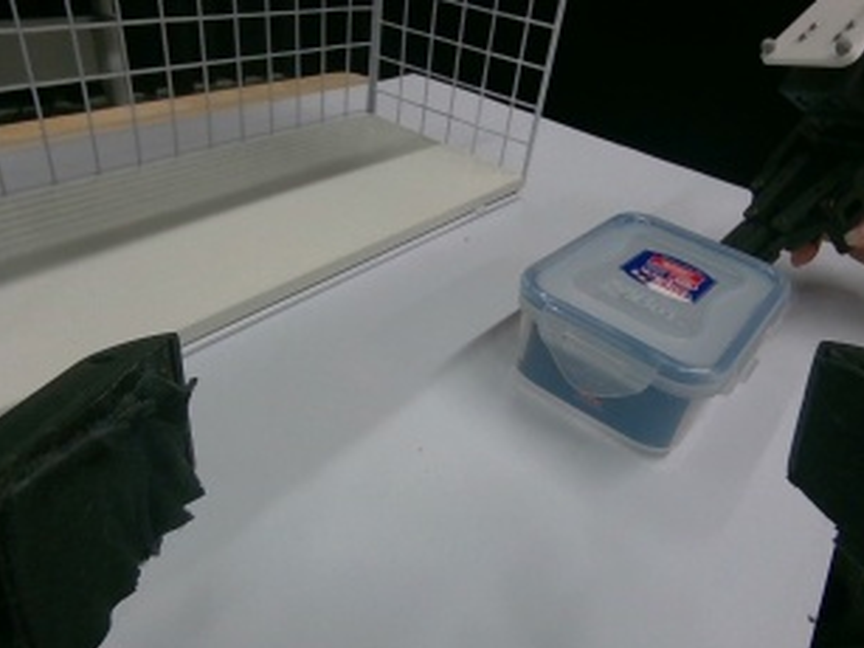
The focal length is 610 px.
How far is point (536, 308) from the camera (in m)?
0.251
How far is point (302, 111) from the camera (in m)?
0.516
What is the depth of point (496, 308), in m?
0.326
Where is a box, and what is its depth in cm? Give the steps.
Pixel: (651, 305)
Endpoints: (538, 262), (741, 377)
Apparent span = sqrt((741 - 538)^2 + (377 - 262)^2) = 233 px
Physical span: about 9.3 cm
Depth = focal length * physical span / apparent span = 610 * 9.3 / 233 = 24.3 cm
